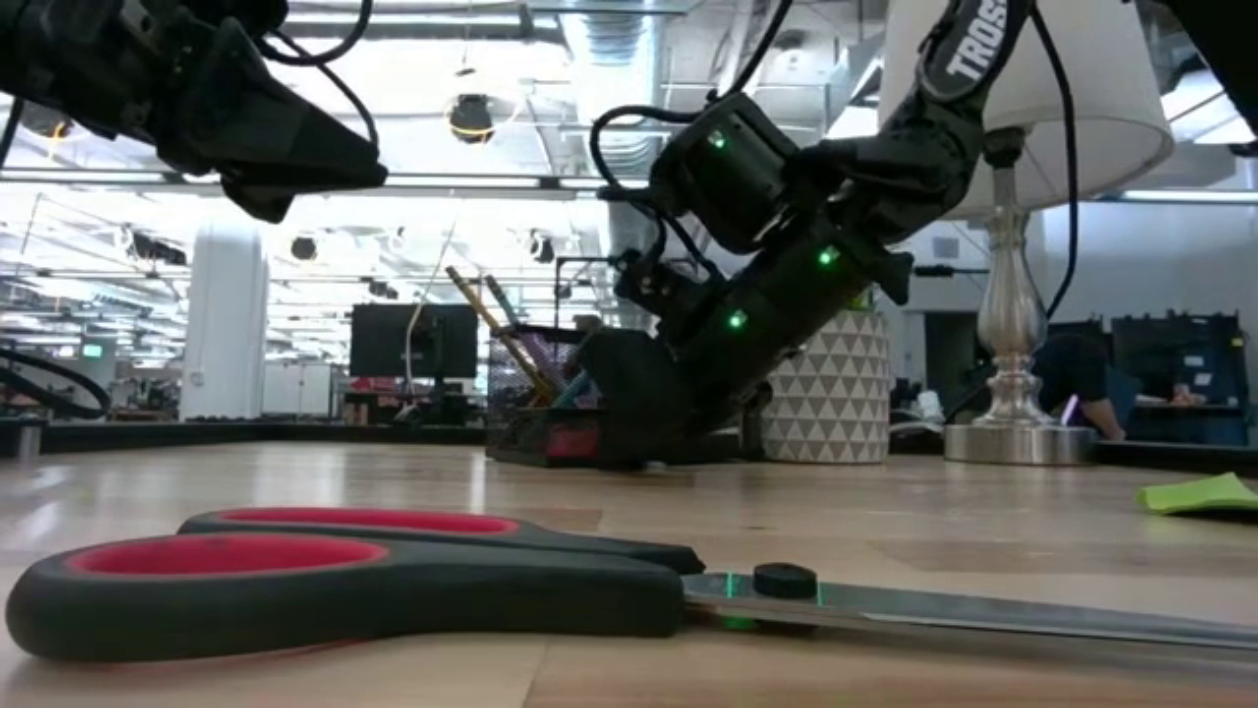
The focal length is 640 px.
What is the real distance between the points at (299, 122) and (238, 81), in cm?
3.1
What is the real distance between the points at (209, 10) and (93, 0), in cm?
9.7
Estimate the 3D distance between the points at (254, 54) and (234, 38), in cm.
0.9
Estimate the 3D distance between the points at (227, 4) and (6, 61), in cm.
9.6
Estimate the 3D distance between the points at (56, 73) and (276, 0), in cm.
11.0
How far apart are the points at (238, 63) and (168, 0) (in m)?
0.046
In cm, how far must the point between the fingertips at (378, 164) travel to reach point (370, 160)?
1.5
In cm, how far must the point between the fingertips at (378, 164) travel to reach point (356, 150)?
1.8
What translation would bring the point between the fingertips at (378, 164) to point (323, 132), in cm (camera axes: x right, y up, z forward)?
-1.7, 0.8, -2.3
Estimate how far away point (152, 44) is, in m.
0.261
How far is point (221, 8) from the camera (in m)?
0.320
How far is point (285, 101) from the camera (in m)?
0.303
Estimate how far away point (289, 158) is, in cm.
30.7
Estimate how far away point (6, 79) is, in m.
0.297
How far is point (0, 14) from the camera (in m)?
0.284
